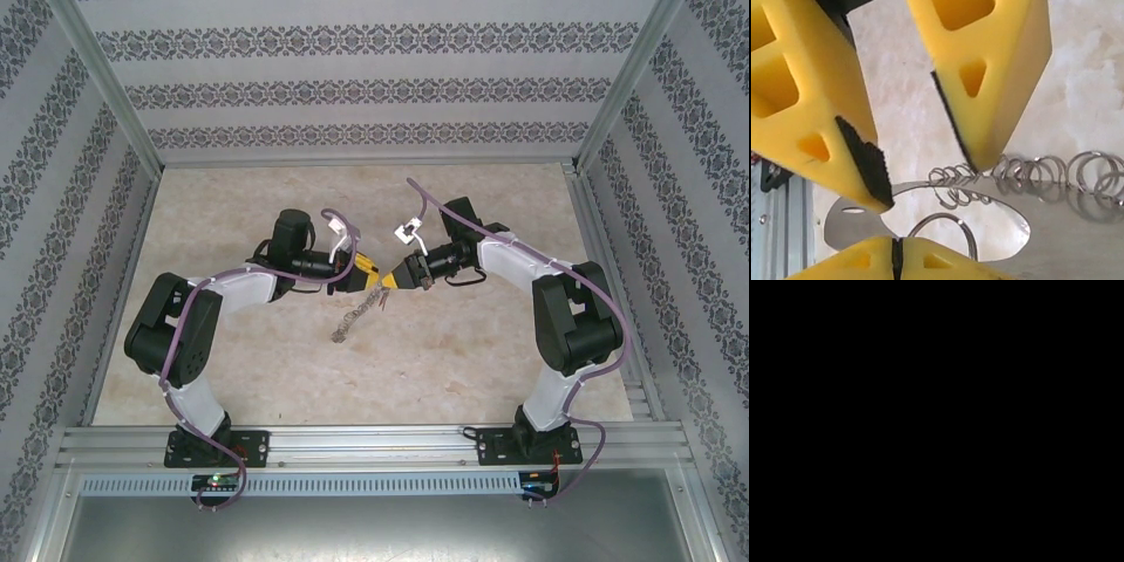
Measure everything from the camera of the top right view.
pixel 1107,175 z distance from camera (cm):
23.4
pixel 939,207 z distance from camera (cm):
30.5
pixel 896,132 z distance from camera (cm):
36.1
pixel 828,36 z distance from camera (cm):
11.1
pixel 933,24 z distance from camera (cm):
8.2
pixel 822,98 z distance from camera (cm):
8.5
